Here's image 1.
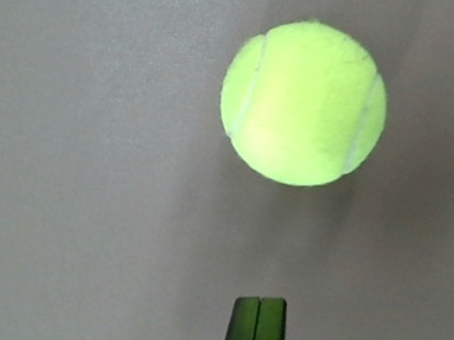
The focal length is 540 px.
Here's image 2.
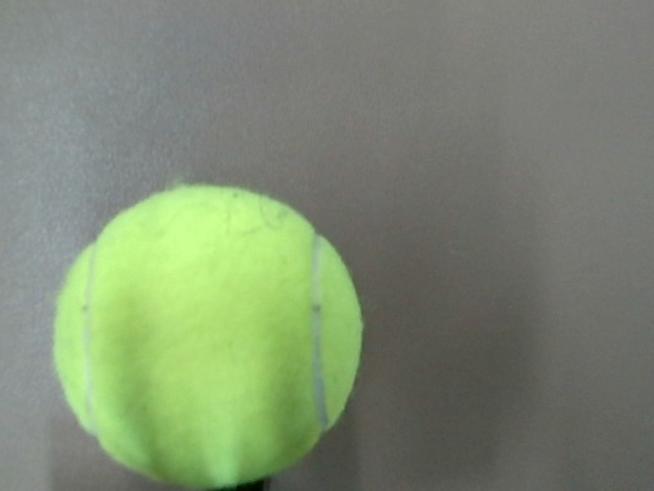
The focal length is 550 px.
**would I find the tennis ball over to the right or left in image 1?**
right

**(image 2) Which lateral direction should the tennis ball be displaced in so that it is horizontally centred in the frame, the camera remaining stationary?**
right

